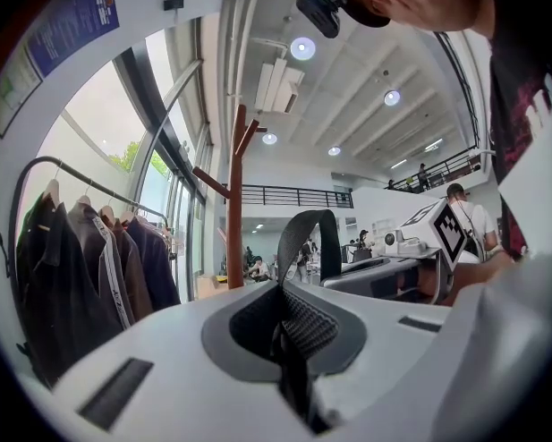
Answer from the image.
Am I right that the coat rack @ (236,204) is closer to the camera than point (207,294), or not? yep
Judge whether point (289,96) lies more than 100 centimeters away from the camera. yep
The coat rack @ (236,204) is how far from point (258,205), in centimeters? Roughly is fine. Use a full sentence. The vector from point (258,205) to the coat rack @ (236,204) has a length of 460 centimeters.
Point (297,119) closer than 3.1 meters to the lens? nope
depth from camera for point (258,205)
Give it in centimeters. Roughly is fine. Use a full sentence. The estimated depth of point (258,205) from the camera is 481 centimeters.
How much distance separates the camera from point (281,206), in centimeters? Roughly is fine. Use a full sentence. From where the picture was taken, point (281,206) is about 504 centimeters away.
